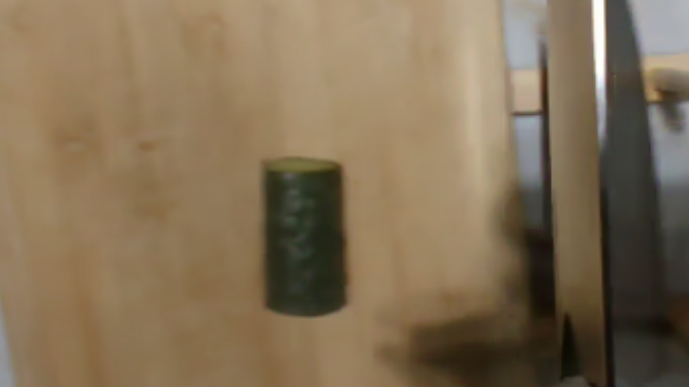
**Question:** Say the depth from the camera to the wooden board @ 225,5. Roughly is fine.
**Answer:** 39 cm

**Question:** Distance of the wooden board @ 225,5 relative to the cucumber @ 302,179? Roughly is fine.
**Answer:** 8 cm

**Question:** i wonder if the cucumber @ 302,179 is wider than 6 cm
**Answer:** no

